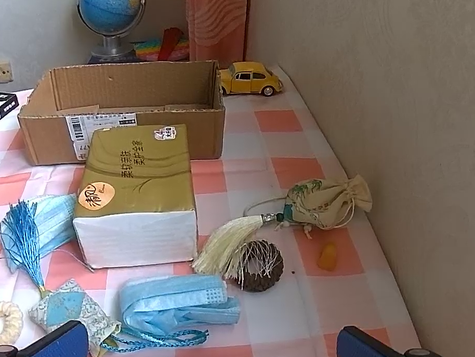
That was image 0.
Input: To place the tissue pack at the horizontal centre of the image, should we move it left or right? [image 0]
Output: right
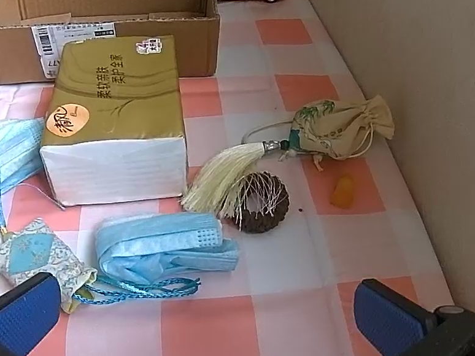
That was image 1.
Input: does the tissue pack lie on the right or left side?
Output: left
